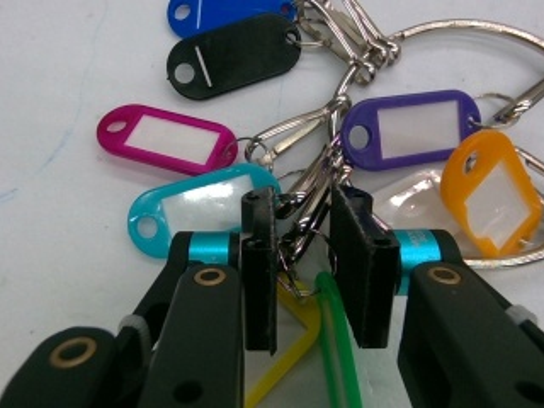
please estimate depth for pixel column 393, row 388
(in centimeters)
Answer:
9.9 cm
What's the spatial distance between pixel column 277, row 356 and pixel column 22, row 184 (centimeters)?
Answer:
10.1 cm
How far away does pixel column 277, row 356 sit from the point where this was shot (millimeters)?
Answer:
95 mm
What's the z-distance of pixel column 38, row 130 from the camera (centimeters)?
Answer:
12.8 cm
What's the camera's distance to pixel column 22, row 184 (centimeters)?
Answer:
12.2 cm
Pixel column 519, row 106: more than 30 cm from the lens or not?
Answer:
no
